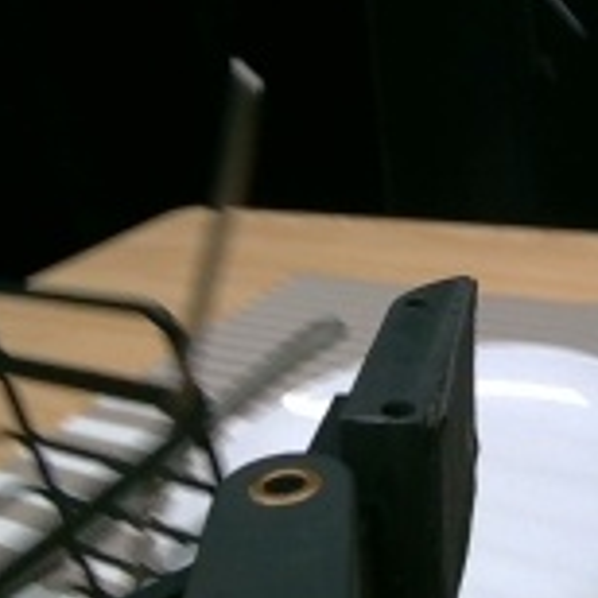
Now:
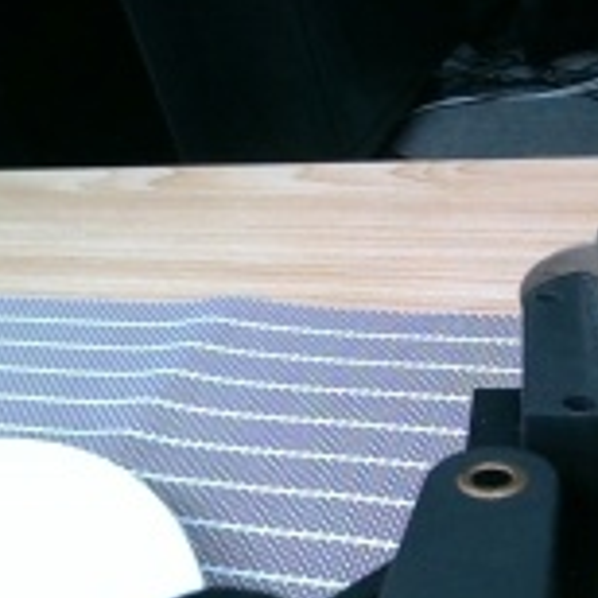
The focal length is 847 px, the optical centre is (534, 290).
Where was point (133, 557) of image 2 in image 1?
out of view
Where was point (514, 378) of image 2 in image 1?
out of view
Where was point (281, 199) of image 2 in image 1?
out of view
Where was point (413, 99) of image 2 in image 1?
hidden
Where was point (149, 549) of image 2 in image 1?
out of view
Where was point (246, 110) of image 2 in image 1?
hidden
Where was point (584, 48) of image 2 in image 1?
out of view
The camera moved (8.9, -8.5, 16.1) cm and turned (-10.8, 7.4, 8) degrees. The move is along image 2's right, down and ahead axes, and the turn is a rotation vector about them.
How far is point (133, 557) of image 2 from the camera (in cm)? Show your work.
In image 1: out of view, so can't triangulate
Estimated depth ≈ 19.8 cm
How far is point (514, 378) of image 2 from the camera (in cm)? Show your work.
In image 1: out of view, so can't triangulate
Estimated depth ≈ 24.6 cm
